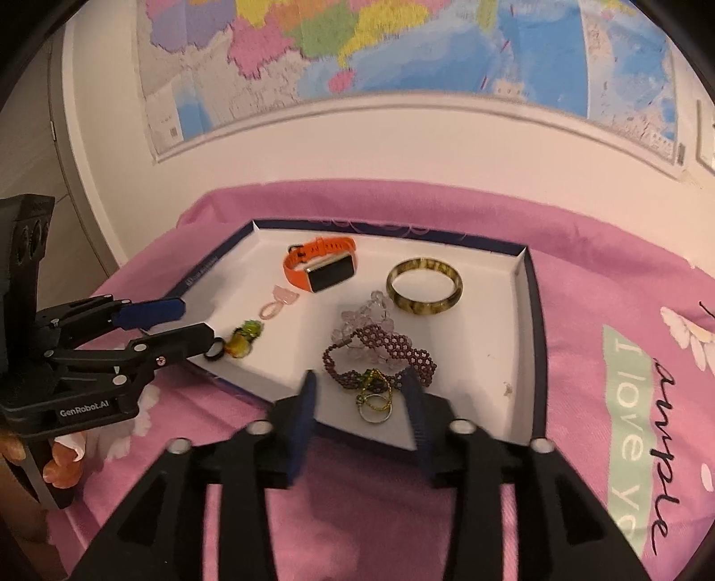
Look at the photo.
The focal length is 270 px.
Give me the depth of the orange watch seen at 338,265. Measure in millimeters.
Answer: around 225 mm
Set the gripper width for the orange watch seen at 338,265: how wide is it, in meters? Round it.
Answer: around 0.06 m
